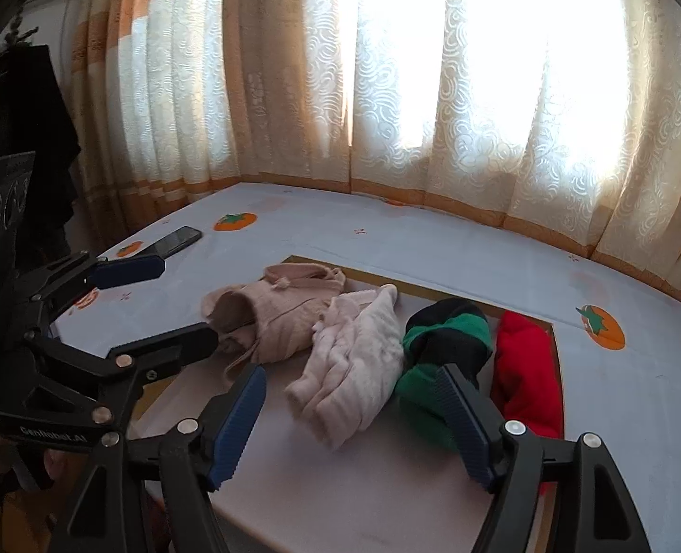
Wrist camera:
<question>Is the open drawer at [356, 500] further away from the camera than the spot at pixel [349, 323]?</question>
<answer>No.</answer>
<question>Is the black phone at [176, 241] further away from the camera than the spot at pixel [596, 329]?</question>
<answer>Yes.</answer>
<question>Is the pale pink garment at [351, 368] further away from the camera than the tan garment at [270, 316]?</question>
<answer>No.</answer>
